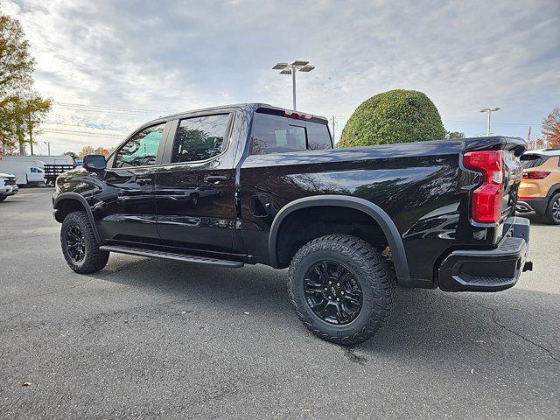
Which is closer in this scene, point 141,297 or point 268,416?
point 268,416

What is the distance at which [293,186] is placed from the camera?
2.93 meters

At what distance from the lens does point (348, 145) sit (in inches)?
381

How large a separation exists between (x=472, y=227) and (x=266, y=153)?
181cm

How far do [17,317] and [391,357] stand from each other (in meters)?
3.24

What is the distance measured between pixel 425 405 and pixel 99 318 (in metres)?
2.73

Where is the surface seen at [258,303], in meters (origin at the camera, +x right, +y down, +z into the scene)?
(-0.21, 0.92, 3.71)

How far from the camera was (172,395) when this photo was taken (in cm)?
222

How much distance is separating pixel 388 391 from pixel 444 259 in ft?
2.93

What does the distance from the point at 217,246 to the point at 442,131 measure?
7661 mm

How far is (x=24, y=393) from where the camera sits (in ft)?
7.34

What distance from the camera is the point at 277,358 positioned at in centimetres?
265

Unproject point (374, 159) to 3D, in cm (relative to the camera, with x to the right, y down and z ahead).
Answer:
(65, -35, 259)

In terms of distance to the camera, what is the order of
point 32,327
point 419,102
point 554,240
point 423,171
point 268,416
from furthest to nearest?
1. point 419,102
2. point 554,240
3. point 32,327
4. point 423,171
5. point 268,416

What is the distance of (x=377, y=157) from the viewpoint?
8.45 ft

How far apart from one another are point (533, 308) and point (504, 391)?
1594mm

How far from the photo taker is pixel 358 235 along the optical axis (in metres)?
3.06

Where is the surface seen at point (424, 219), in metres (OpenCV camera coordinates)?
(0.94, 0.06, 2.44)

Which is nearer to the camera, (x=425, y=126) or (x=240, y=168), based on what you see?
(x=240, y=168)

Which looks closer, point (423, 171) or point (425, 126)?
point (423, 171)

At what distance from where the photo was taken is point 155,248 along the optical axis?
4.05 m

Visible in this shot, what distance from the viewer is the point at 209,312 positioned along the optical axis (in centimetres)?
346

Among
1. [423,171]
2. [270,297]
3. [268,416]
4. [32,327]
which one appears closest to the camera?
[268,416]
